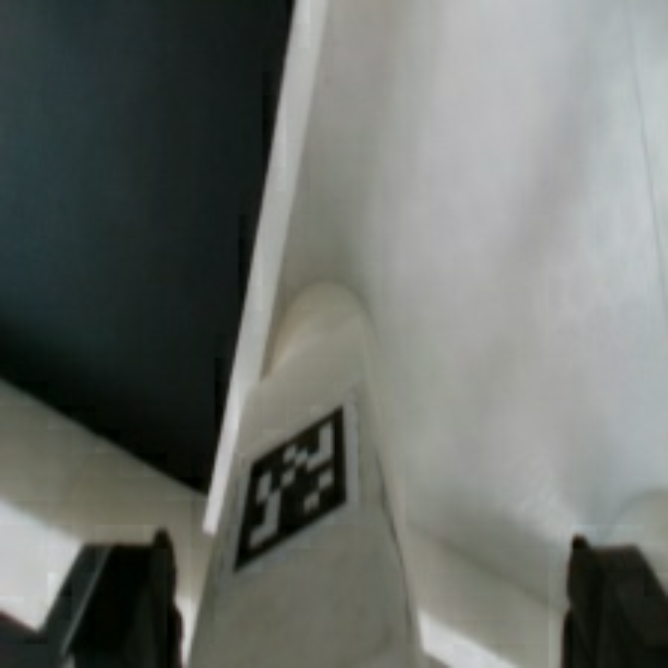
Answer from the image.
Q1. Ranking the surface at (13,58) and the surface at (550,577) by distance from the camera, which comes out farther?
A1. The surface at (550,577)

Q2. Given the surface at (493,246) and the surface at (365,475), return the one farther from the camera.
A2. The surface at (493,246)

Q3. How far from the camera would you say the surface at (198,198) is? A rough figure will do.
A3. 139 millimeters

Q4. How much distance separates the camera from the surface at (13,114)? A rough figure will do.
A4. 134 millimeters

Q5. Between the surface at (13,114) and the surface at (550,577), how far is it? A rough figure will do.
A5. 186 millimeters

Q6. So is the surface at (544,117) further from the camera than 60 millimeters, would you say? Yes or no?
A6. Yes

